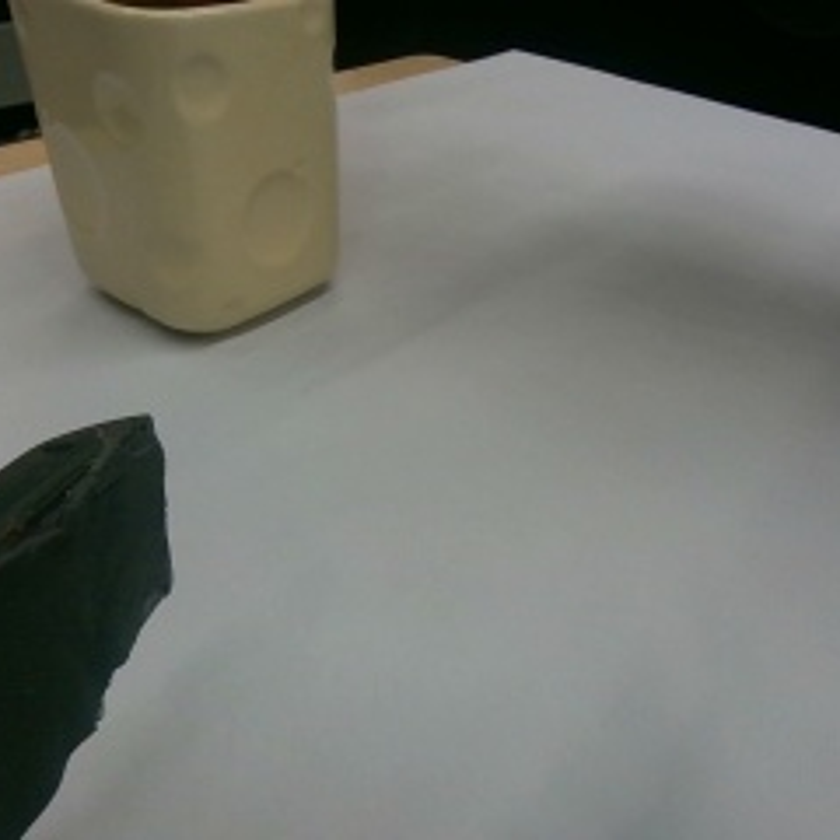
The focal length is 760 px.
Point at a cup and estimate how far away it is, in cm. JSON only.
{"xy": [183, 96], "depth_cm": 22.4}
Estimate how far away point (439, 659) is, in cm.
18.4
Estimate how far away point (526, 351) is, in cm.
29.3
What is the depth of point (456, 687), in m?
0.178
